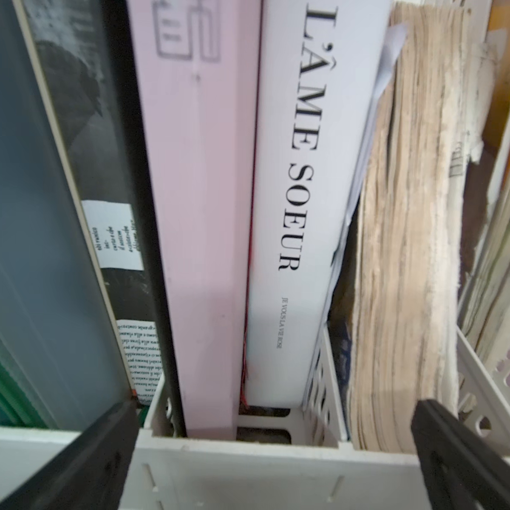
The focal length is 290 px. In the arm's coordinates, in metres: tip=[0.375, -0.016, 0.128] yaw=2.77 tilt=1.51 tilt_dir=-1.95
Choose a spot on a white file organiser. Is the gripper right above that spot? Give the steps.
White file organiser: at (263, 468)
Where the gripper would land: (268, 467)
Gap right in the image ≈ -0.001 m
Gap up in the image ≈ 0.004 m
Image right, in the arm's axes = (cos(yaw), sin(yaw)) = (cos(2.77), sin(2.77)) = (-0.932, 0.363)
Image up, in the arm's axes = (-sin(yaw), cos(yaw)) = (-0.363, -0.932)
Move = gap right × image right + gap up × image up = -0.001 × (-0.932, 0.363) + 0.004 × (-0.363, -0.932) = (-0.001, -0.004) m
Target = tip + move = (0.375, -0.016) + (-0.001, -0.004) = (0.374, -0.020) m
Length of the move = √((-0.001)² + (-0.004)²) = 0.004 m
Lined up (within 0.02 m)? 0.004 < 0.02, so yes
